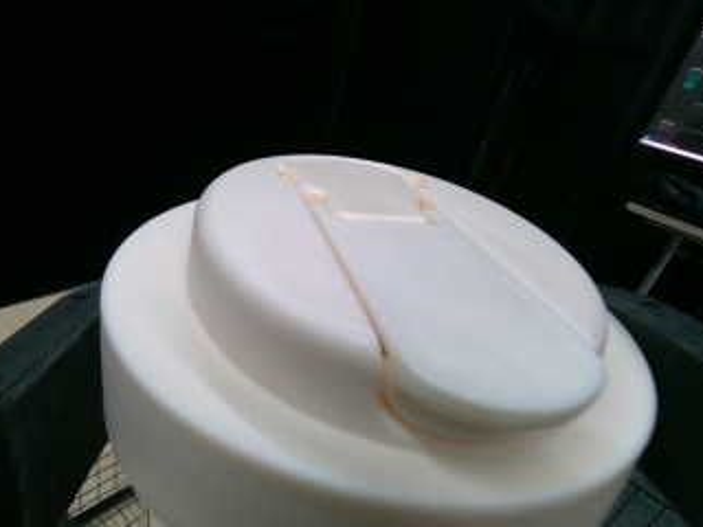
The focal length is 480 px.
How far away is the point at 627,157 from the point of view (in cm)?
152.0

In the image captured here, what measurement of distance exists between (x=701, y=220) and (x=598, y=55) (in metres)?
0.55

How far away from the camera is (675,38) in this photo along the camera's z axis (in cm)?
130.3

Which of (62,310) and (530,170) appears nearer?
(62,310)

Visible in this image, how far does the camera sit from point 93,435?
72mm

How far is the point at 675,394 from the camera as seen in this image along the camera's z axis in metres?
0.08

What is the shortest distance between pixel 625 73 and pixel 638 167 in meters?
0.34

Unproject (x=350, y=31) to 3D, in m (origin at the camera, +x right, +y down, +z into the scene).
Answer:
(-0.006, -0.681, 1.404)

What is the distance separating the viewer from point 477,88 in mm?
1436

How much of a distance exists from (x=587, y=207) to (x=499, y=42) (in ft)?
1.78

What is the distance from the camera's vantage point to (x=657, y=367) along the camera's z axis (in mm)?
79

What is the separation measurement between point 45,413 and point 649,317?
0.09m

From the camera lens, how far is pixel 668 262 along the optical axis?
5.716 ft

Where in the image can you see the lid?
[389, 330]

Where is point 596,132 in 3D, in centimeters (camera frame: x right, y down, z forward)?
(68.7, -37.0, 141.8)

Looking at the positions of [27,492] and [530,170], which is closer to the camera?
[27,492]

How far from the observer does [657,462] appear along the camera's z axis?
0.08 metres

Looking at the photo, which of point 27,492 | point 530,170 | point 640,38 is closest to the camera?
point 27,492
